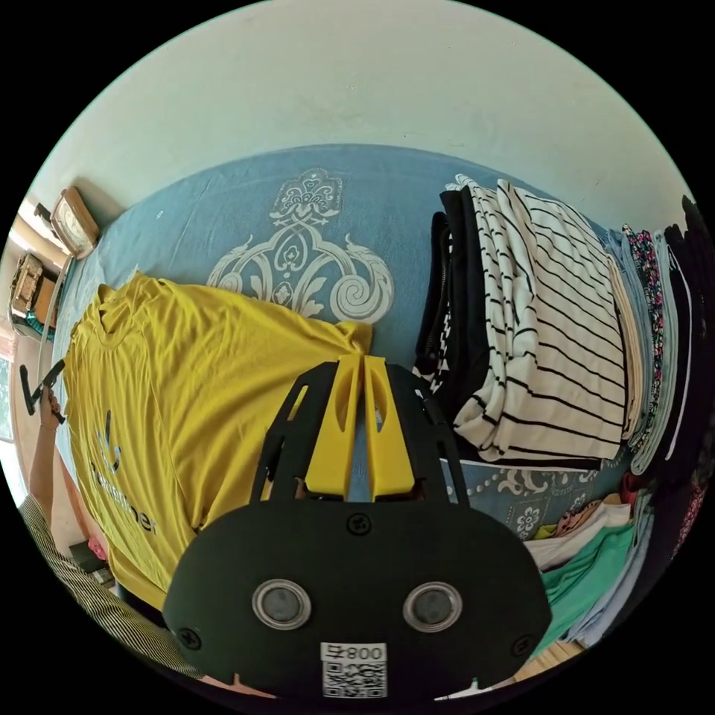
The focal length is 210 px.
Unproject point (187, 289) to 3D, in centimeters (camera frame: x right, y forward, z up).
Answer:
(-28.7, 26.4, 12.3)

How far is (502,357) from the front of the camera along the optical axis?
15.3 cm

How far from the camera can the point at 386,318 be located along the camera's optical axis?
254 millimetres

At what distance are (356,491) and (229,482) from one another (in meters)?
0.163

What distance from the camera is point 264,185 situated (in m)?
0.302

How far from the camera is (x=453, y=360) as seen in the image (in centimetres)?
18.9

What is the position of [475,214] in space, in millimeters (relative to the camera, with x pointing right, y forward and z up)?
(140, 192, 180)

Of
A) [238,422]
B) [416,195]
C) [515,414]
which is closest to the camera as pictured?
[515,414]

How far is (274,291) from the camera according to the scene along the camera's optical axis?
10.48 inches

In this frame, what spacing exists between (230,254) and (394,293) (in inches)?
10.81

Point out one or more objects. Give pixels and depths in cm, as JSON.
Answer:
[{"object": "shirt", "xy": [194, 387], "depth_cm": 24.0}]

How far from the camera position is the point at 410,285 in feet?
0.851

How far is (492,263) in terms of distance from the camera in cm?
17.8

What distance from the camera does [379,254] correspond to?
10.57 inches

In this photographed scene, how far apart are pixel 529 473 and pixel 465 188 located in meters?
0.398

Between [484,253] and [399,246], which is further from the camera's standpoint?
[399,246]

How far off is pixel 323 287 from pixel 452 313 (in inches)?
6.49

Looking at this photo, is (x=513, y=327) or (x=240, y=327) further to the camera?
(x=240, y=327)
